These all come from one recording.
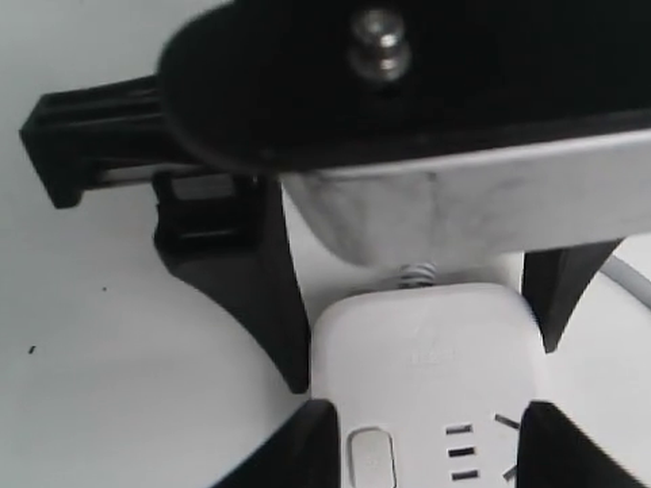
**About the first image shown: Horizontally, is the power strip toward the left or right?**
right

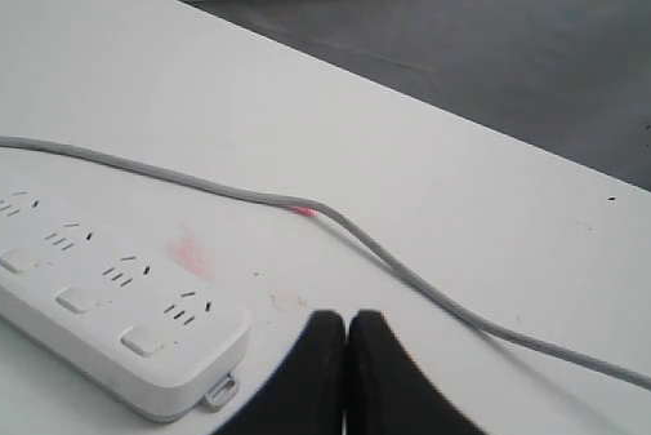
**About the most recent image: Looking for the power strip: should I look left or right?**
left

